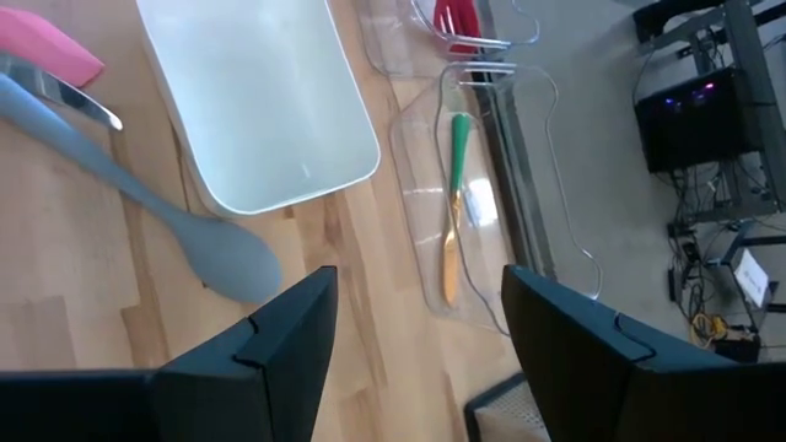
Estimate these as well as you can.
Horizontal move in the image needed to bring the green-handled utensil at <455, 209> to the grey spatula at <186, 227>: left.
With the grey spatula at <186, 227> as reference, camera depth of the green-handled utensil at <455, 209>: farther.
